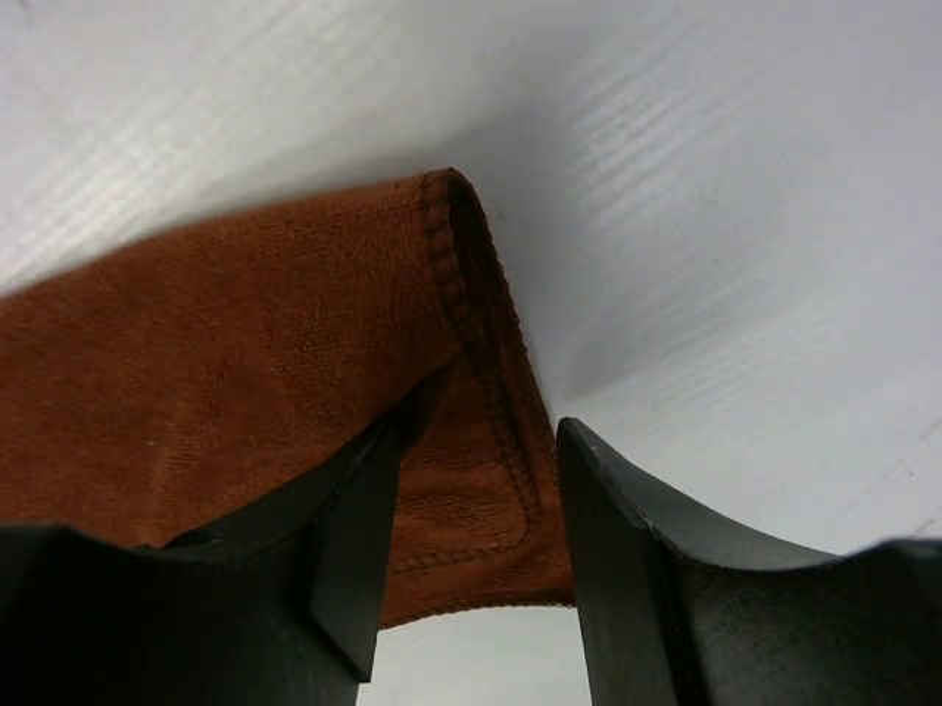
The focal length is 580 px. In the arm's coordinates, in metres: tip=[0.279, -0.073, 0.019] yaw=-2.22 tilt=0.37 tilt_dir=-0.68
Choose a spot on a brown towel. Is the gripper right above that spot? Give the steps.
Brown towel: pixel (181, 374)
Where the gripper would land: (477, 423)
Error right in the picture ≈ -0.076 m
Error up in the picture ≈ 0.014 m
Picture right, in the arm's axes = (cos(yaw), sin(yaw)) = (cos(-2.22), sin(-2.22)) = (-0.605, -0.797)
Picture up, in the arm's axes = (-sin(yaw), cos(yaw)) = (0.797, -0.605)
Move = error right · picture right + error up · picture up = -0.076 · (-0.605, -0.797) + 0.014 · (0.797, -0.605) = (0.057, 0.052) m
Target = tip + move = (0.279, -0.073) + (0.057, 0.052) = (0.336, -0.021) m
Length of the move = √(0.057² + 0.052²) = 0.077 m
Lined up (within 0.02 m)? 0.077 ≥ 0.02, so no
